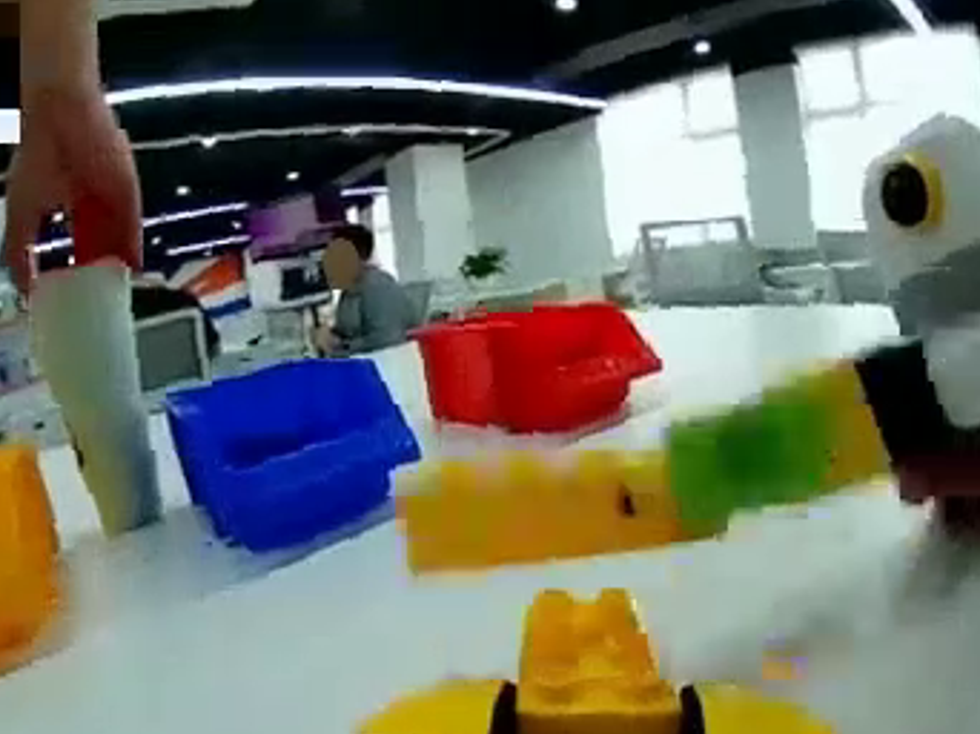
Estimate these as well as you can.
Distance to the camera of the blue bin near 250,428, compared with the yellow block near 522,508: farther.
to get centred horizontally in the frame, the blue bin near 250,428 needs to go right.
If the yellow block near 522,508 were picked up and set down at the blue bin near 250,428, it would have traveled across the image to the left.
